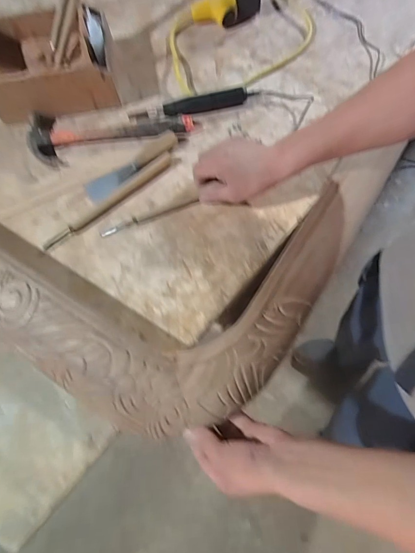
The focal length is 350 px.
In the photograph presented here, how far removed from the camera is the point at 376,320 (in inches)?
22.82

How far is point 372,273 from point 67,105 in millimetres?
604

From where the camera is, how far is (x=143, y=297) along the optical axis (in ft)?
1.609

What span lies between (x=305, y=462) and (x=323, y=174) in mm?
406

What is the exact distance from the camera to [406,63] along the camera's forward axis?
1.177 feet

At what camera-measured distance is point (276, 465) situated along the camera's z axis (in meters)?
0.343

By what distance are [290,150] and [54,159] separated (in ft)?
1.260

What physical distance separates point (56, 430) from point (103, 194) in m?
0.336

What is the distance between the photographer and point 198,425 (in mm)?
410

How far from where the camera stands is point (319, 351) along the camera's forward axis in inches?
47.75

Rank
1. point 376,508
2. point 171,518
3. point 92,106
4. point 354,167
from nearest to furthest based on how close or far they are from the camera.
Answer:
point 376,508 → point 354,167 → point 92,106 → point 171,518

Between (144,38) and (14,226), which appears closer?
(14,226)

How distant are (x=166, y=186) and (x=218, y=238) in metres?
0.127

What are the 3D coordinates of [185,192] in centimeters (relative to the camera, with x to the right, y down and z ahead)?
(-3.3, -13.0, 54.1)

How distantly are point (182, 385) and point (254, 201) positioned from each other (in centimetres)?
28.3

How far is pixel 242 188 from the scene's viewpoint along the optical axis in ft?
1.548

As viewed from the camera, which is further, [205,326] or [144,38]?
[144,38]

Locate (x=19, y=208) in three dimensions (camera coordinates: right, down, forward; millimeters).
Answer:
(-294, -108, 562)

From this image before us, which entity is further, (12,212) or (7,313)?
(12,212)

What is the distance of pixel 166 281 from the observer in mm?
495

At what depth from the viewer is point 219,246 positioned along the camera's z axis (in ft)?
1.664

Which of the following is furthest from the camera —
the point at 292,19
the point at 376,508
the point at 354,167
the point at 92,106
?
the point at 292,19

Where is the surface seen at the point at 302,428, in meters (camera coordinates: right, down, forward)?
(0.320, 0.510, 1.162)
